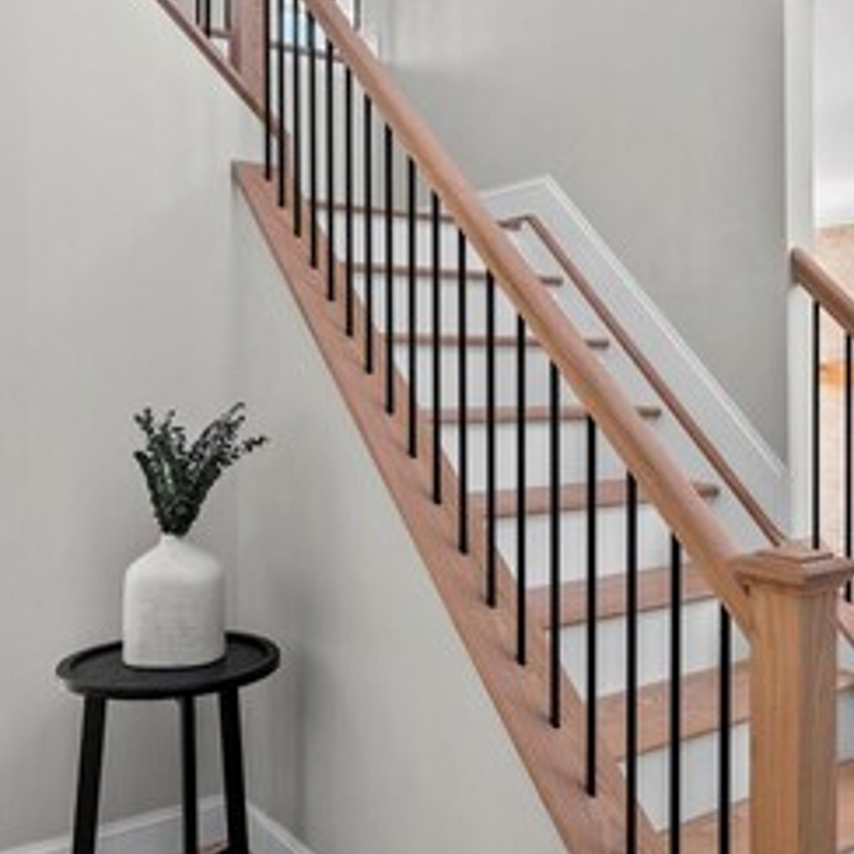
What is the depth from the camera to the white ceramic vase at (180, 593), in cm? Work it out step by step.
Opposite edges: (173, 536), (173, 669)
True span across the view ~ 31.9 cm
Span in pixels = 669 - 536 = 133 px
Focal length ~ 1050 px
Distance = focal length * true span / span in pixels = 1050 * 31.9 / 133 = 251.8 cm
